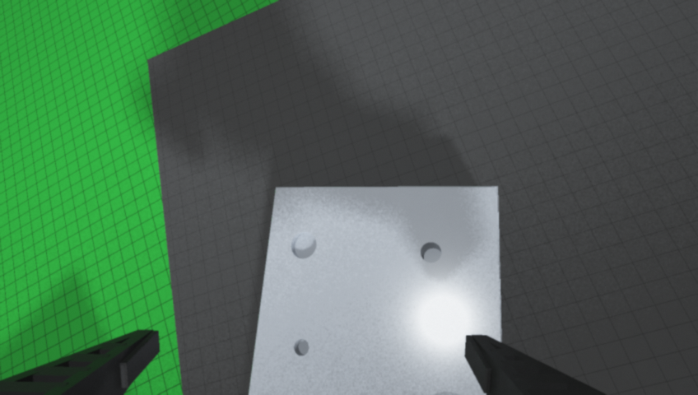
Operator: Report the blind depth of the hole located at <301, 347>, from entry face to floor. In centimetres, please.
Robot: 0.5
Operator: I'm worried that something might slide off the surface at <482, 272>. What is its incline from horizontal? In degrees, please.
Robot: 0
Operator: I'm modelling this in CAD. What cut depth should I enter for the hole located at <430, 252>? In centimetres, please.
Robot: 1.6
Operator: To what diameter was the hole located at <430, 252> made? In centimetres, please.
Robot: 0.8
